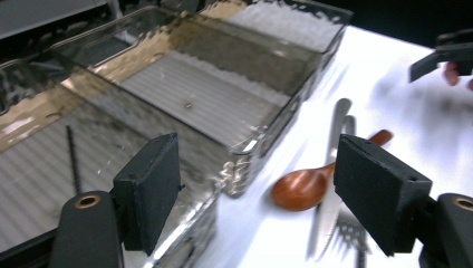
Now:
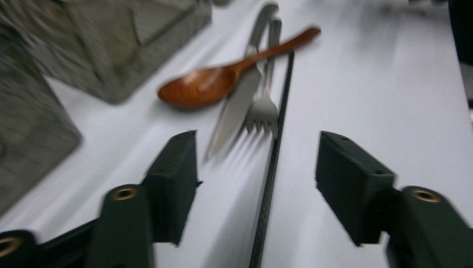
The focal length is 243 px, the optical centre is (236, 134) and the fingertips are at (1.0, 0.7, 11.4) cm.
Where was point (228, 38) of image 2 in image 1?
[311, 133]
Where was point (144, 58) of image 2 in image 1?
[259, 165]
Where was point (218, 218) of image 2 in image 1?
out of view
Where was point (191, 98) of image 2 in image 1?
[294, 200]
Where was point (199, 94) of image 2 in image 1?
[300, 196]
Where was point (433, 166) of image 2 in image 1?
out of view
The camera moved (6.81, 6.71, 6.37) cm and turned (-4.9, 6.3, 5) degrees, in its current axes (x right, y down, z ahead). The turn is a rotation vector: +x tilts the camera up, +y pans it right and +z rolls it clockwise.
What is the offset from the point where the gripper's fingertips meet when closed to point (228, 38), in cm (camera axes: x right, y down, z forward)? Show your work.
In image 1: (311, 133)
Lens distortion: small
Without the rotation = (311, 133) rotated by (4.9, -6.3, -5) degrees = (282, 107)
Shift in y = 107 − 38 = 69 px
Pixels from centre = 107 − 134 = -27 px
Depth = (focal length × move down − pixels from centre × move ahead) / shift = (243 × 6.71 − (-27) × 6.37) / 69 = (1630.53 − (-171.99)) / 69 = 1802.52 / 69 = 26.1 cm
Right of the camera = (x − centre x) × depth / focal length = (228 − 236) × 26.1 / 243 = -0.9 cm
Down from the camera = (y − centre y) × depth / focal length = (38 − 134) × 26.1 / 243 = -10.3 cm
Offset = (right, down, depth) − fingertips = (-0.9, -10.3, 26.1) − (1.0, 0.7, 11.4) = (-1.9, -11.0, 14.7) cm
Would closing now pinch that exact spot? no
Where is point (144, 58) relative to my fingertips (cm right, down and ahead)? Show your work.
In image 1: (259, 165)
Lens distortion: small
Without the rotation = (259, 165) rotated by (4.9, -6.3, -5) degrees = (234, 143)
Shift in x = 234 − 144 = 90 px
Pixels from centre = 234 − 236 = -2 px
Depth = (focal length × move right − pixels from centre × move ahead) / shift = (243 × 6.81 − (-2) × 6.37) / 90 = (1654.83 − (-12.74)) / 90 = 1667.57 / 90 = 18.5 cm
Right of the camera = (x − centre x) × depth / focal length = (144 − 236) × 18.5 / 243 = -7.0 cm
Down from the camera = (y − centre y) × depth / focal length = (58 − 134) × 18.5 / 243 = -5.8 cm
Offset = (right, down, depth) − fingertips = (-7.0, -5.8, 18.5) − (1.0, 0.7, 11.4) = (-8.0, -6.5, 7.1) cm
Would closing now pinch that exact spot? no
